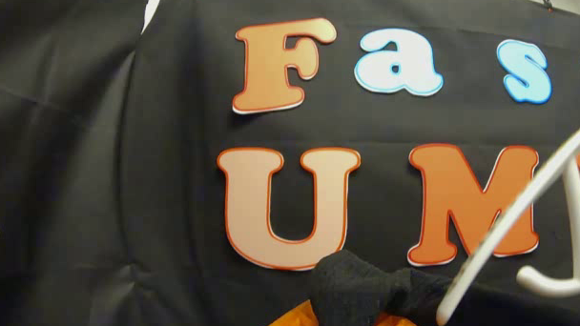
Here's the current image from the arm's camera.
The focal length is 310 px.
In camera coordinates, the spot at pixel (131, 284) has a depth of 634 mm.
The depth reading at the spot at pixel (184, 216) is 734 mm.
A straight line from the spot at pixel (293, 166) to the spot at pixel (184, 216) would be 317 mm long.
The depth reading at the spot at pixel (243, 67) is 762 mm.
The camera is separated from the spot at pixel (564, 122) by 558 mm.
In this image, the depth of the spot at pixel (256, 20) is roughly 798 mm.
